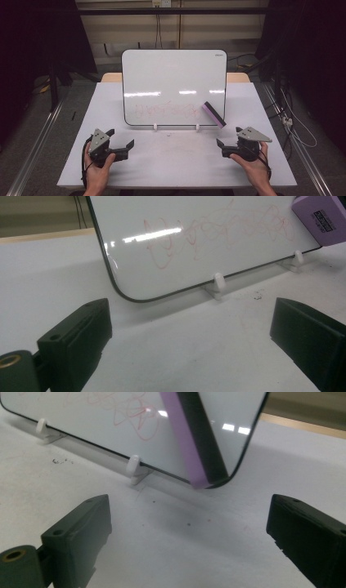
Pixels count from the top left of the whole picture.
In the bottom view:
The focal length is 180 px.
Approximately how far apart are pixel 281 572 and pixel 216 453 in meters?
0.115

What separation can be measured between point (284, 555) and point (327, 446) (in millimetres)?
243

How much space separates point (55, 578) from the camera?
6.1 centimetres

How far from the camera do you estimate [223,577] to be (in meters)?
0.144

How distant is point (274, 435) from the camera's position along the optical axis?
0.307 meters

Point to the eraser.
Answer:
(196, 437)

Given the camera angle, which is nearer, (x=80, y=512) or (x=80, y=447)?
(x=80, y=512)

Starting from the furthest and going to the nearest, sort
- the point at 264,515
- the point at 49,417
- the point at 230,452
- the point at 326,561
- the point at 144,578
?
the point at 49,417
the point at 264,515
the point at 230,452
the point at 144,578
the point at 326,561

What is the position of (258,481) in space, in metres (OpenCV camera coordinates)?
(0.110, -0.011, 0.226)

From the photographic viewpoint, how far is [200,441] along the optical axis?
5.14 inches

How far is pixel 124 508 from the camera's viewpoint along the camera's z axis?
0.621ft

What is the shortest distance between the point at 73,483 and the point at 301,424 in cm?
45.5

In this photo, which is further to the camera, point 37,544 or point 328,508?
point 328,508

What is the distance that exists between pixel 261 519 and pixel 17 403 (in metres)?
0.385

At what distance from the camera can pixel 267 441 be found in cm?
29.4

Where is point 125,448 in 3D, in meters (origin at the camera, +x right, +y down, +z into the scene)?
(-0.054, -0.048, 0.207)

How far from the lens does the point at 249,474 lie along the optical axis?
0.235 m

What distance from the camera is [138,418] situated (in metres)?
0.201
